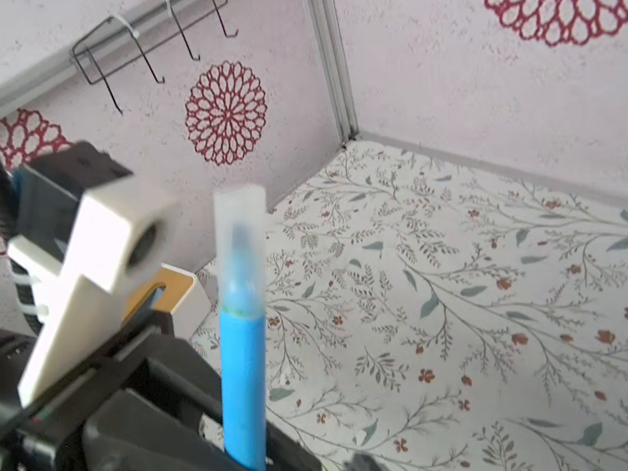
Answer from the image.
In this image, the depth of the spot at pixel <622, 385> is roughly 45.6cm.
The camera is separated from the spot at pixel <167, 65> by 64.4cm.
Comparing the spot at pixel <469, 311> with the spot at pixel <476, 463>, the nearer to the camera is the spot at pixel <476, 463>.
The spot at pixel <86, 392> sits 14.6cm from the camera.
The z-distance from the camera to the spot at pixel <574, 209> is 62.3cm.
